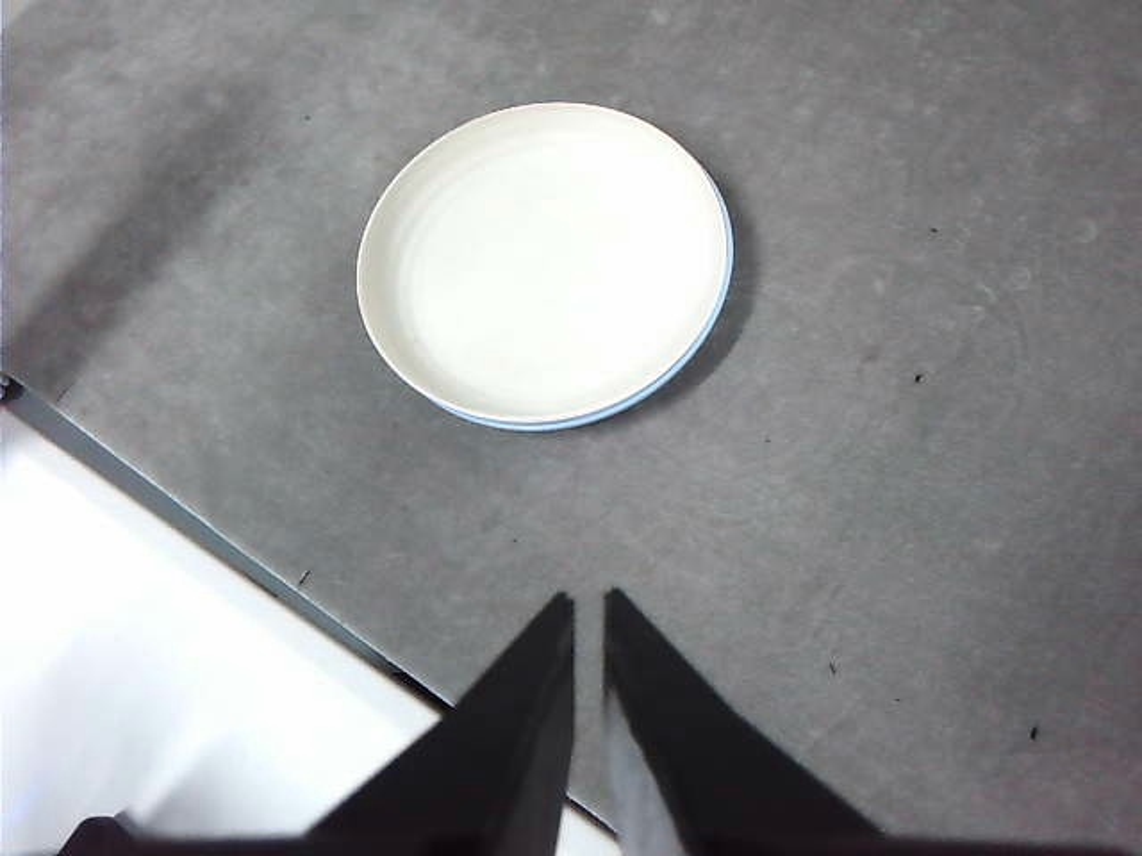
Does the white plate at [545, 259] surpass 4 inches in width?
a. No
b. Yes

b

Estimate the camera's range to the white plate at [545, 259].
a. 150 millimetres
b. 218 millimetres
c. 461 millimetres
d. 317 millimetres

c

